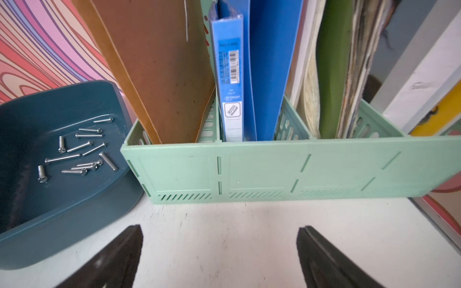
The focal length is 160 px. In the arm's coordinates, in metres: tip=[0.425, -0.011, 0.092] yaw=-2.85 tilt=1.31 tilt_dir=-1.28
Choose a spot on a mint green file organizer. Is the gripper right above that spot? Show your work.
Mint green file organizer: at (275, 171)
Where the gripper would land: (223, 272)
Error right in the picture ≈ 0.052 m
Error up in the picture ≈ 0.068 m
Picture right, in the arm's axes = (cos(yaw), sin(yaw)) = (cos(-2.85), sin(-2.85)) = (-0.958, -0.287)
Picture up, in the arm's axes = (-sin(yaw), cos(yaw)) = (0.287, -0.958)
Move = error right · picture right + error up · picture up = 0.052 · (-0.958, -0.287) + 0.068 · (0.287, -0.958) = (-0.030, -0.080) m
Target = tip + move = (0.425, -0.011) + (-0.030, -0.080) = (0.395, -0.091) m
Distance to move = √((-0.030)² + (-0.080)²) = 0.085 m
Lined up (within 0.02 m)? 0.085 ≥ 0.02, so no
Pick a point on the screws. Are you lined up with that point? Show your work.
Screws: at (62, 158)
Where the gripper would land: (223, 272)
Error right in the picture ≈ -0.242 m
Error up in the picture ≈ 0.128 m
Picture right, in the arm's axes = (cos(yaw), sin(yaw)) = (cos(-2.85), sin(-2.85)) = (-0.958, -0.287)
Picture up, in the arm's axes = (-sin(yaw), cos(yaw)) = (0.287, -0.958)
Move = error right · picture right + error up · picture up = -0.242 · (-0.958, -0.287) + 0.128 · (0.287, -0.958) = (0.269, -0.053) m
Target = tip + move = (0.425, -0.011) + (0.269, -0.053) = (0.694, -0.064) m
Distance to move = √(0.269² + (-0.053)²) = 0.274 m
Lined up (within 0.02 m)? 0.274 ≥ 0.02, so no
